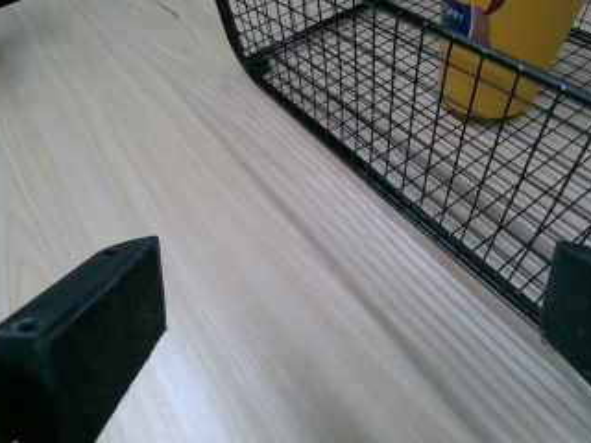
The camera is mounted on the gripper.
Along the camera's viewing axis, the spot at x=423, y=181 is 22.5cm out.
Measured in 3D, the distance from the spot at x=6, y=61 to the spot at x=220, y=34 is 21.1cm.
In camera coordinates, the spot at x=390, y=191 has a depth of 22.4cm.
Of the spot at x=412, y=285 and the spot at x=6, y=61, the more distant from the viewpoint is the spot at x=6, y=61.
